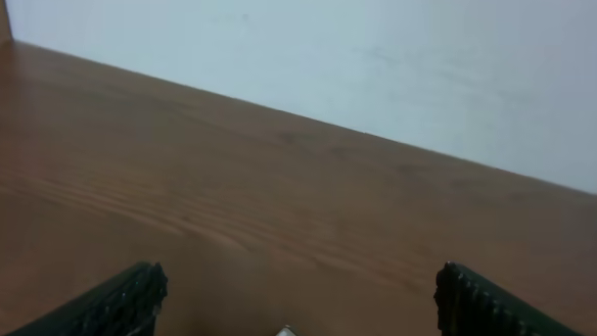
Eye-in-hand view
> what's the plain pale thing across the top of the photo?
a wall
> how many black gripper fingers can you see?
there are two black gripper fingers, one in each bottom corner.
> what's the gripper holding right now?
nothing that can be seen
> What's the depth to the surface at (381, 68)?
approximately 56.1 cm
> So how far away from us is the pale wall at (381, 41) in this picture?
approximately 53.9 cm
